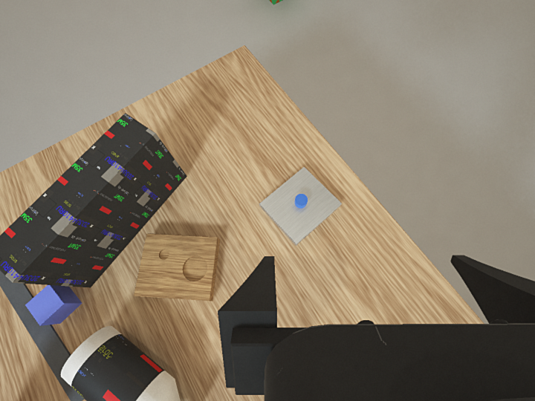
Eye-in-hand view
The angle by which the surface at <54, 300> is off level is 1°.
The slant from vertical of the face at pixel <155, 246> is 90°.
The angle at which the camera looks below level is 70°.
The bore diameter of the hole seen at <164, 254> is 1.3cm.
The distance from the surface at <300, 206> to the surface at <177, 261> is 16.4cm.
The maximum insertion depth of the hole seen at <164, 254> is 0.3cm.
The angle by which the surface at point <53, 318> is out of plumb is 1°.
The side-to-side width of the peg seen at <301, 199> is 1.6cm.
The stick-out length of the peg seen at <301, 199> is 1.1cm.
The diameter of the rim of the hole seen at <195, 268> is 3.0cm.
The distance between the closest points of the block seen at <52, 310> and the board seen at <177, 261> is 7.0cm.
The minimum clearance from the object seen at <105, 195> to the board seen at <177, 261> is 1.8cm.
